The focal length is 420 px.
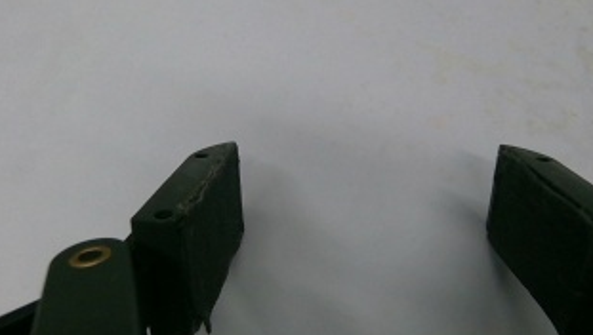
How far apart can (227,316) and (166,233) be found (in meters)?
0.04

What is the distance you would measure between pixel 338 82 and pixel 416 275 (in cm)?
6.2

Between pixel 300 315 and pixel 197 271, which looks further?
pixel 300 315

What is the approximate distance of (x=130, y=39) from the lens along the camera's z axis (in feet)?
0.47

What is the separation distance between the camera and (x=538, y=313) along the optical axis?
0.09 metres

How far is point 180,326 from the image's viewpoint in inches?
2.76

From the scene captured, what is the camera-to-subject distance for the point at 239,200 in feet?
0.34

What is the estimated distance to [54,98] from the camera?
13.2 cm

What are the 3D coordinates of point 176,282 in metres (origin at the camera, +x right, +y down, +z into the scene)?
(-0.019, 0.018, 0.068)

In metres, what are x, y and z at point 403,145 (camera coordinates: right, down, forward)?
(0.031, -0.006, 0.116)

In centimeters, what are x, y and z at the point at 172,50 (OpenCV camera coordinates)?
(-4.0, -3.8, 13.8)

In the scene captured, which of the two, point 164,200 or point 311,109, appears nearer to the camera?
point 164,200

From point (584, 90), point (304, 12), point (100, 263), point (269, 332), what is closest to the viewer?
point (100, 263)

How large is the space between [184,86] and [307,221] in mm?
59

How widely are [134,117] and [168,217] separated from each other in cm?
6.9

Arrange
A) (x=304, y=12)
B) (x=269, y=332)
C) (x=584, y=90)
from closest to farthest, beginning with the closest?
(x=269, y=332)
(x=584, y=90)
(x=304, y=12)

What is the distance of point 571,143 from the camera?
0.11 meters

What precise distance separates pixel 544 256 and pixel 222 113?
0.09 metres

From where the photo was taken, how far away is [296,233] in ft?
0.35

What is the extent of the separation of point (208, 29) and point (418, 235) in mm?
96

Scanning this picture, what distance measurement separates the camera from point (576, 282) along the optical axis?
63 mm

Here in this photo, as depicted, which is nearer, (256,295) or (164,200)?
(164,200)

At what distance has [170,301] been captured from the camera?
69 millimetres
